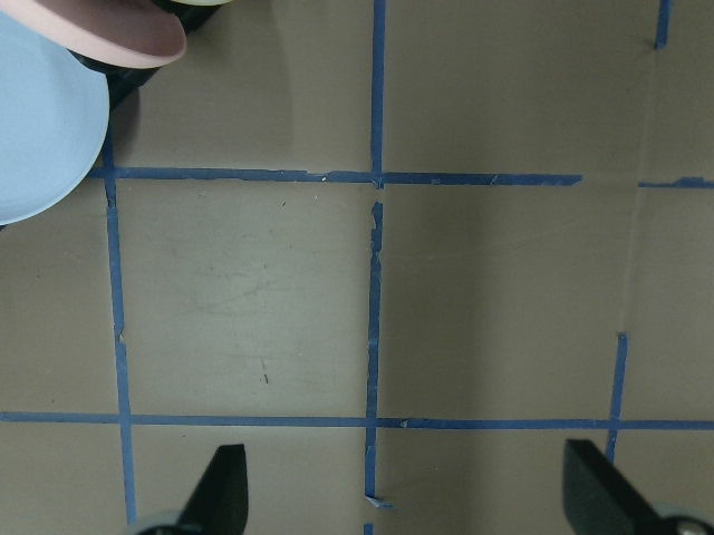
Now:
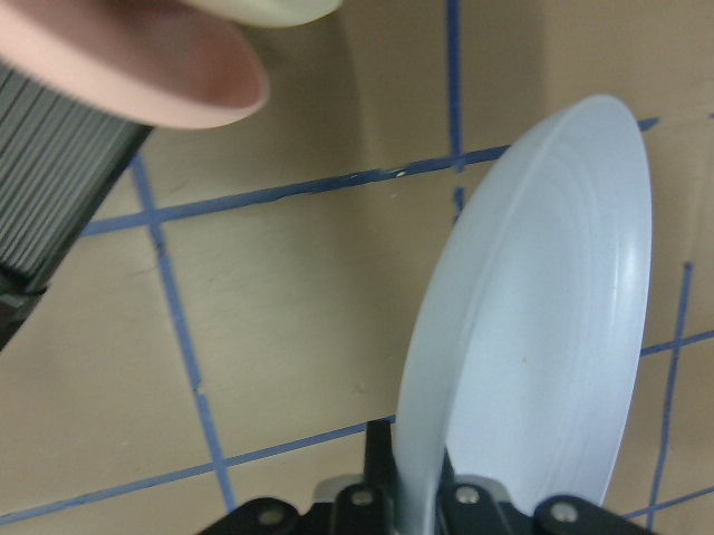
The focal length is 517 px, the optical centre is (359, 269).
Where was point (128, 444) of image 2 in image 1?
[51, 373]
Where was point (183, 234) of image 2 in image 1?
[131, 192]
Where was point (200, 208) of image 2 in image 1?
[149, 174]
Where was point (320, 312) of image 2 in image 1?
[236, 291]
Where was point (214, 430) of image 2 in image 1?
[125, 382]
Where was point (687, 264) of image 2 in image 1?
[622, 335]
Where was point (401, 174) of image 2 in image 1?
[324, 179]
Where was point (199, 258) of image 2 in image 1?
[140, 216]
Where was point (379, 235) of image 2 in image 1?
[299, 231]
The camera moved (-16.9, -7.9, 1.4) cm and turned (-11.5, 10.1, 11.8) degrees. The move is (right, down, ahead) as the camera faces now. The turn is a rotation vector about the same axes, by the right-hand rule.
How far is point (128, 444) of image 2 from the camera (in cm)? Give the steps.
Same point in image 1: (51, 373)
Lens distortion: small
Without the rotation = (51, 373) rotated by (11.5, -10.1, -11.8) degrees = (-53, 351)
Disparity in x = -53 - 128 = -181 px
Pixels from centre = -53 - 359 = -412 px
Depth = (focal length * move right - pixels from centre * move ahead) / disparity = (517 * (-16.9) - (-412) * 1.4) / (-181) = (-8737.3 - (-576.8)) / (-181) = -8160.5 / (-181) = 45.1 cm
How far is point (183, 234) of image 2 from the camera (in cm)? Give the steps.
Same point in image 1: (131, 192)
Lens distortion: small
Without the rotation = (131, 192) rotated by (11.5, -10.1, -11.8) degrees = (-27, 135)
Disparity in x = -27 - 183 = -210 px
Pixels from centre = -27 - 359 = -386 px
Depth = (focal length * move right - pixels from centre * move ahead) / disparity = (517 * (-16.9) - (-386) * 1.4) / (-210) = (-8737.3 - (-540.4)) / (-210) = -8196.9 / (-210) = 39.0 cm
